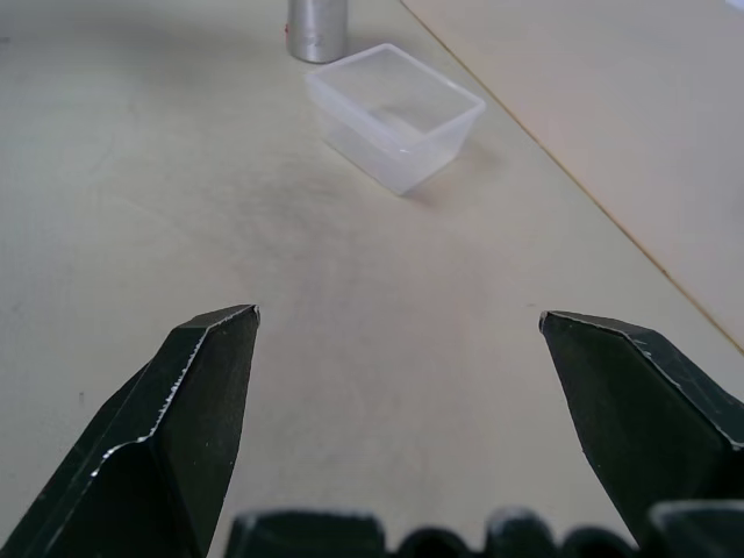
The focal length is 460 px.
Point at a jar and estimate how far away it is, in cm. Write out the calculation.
Position in the image: (317, 28)
Edge pixels: (285, 32), (347, 32)
Span in the image = 347 - 285 = 62 px
Actual span ≈ 5.0 cm
Depth = focal length · actual span / span in the image = 460 · 5.0 / 62 = 37.1 cm
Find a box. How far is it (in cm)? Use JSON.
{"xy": [395, 113], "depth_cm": 33.6}
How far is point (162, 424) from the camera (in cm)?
6.0
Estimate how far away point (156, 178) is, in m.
0.277
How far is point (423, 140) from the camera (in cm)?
26.0
